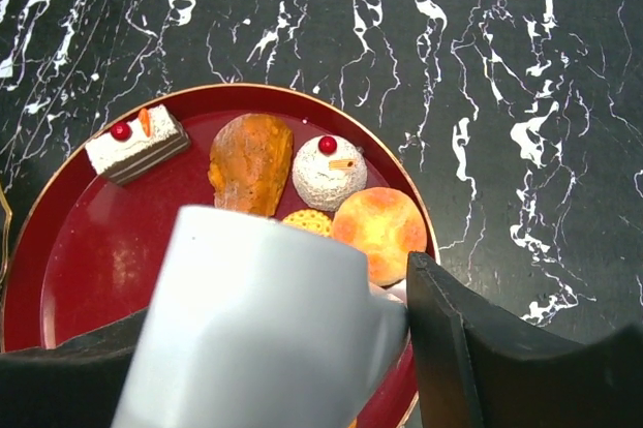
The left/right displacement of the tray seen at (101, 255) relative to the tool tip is 7.1 inches left.
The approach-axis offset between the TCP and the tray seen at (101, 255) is 4.3 inches.
